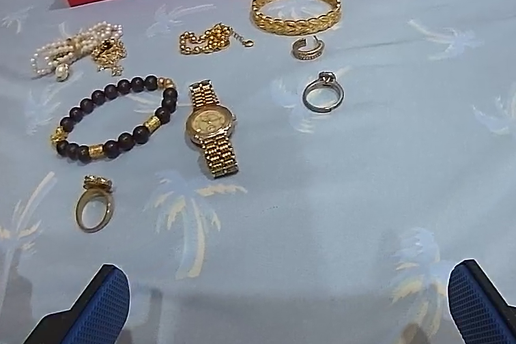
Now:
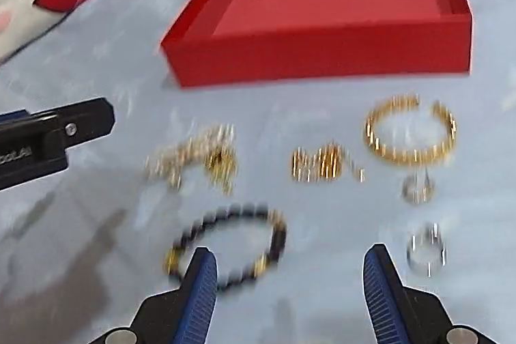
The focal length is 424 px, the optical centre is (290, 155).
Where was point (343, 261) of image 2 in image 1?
[237, 109]
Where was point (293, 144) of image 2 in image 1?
[180, 29]
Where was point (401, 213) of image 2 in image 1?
[292, 67]
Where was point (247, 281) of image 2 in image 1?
[138, 137]
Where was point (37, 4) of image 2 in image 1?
out of view
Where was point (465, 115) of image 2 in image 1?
out of view
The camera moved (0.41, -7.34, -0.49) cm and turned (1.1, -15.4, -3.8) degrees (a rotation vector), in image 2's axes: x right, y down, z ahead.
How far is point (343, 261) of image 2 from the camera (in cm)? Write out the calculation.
In image 1: (237, 109)
Lens distortion: small
Corrected for the turn = (237, 109) rotated by (-1.1, 15.4, 3.8) degrees = (354, 118)
Parallax in y = 118 − 261 = -143 px
Pixels from centre = 118 − 155 = -37 px
Depth = (focal length × move down − pixels from centre × move ahead) ÷ parallax = (424 × (-7.34) − (-37) × (-0.49)) ÷ (-143) = (-3112.16 − 18.13) ÷ (-143) = -3130.29 ÷ (-143) = 21.9 cm
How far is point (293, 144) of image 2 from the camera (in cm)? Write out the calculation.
In image 1: (180, 29)
Lens distortion: too large to triangulate
Estimated depth ≈ 28.2 cm
